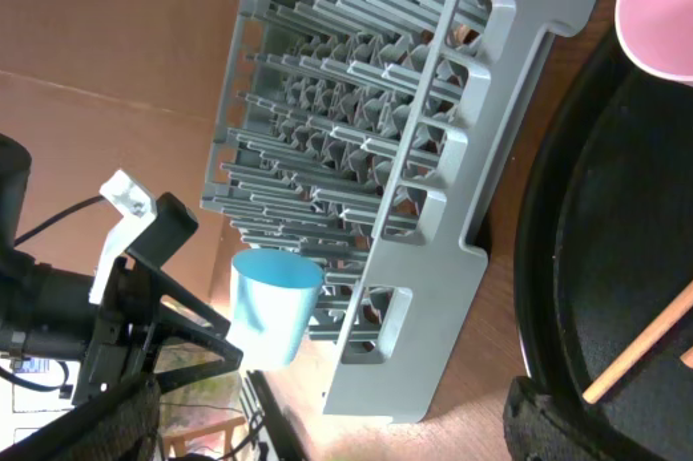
### If you crop this photo from the bottom edge upward, is the light-blue cup near (277,279) the last of the two to be cut away, compared with the pink cup near (688,39)?
no

### Seen from the camera, does reaching the pink cup near (688,39) from its left put the hand between the light-blue cup near (277,279) and the pink cup near (688,39)?
yes

### If this photo were rotated a quarter turn clockwise, which part would the black tray near (641,194) end up in, bottom or top?
bottom

### With image rows numbered from the top starting at zero, is the row number of the pink cup near (688,39) smaller than that of the light-blue cup near (277,279)?
yes

### If this photo were mirrored left to right, would the pink cup near (688,39) end up on the left half?
yes

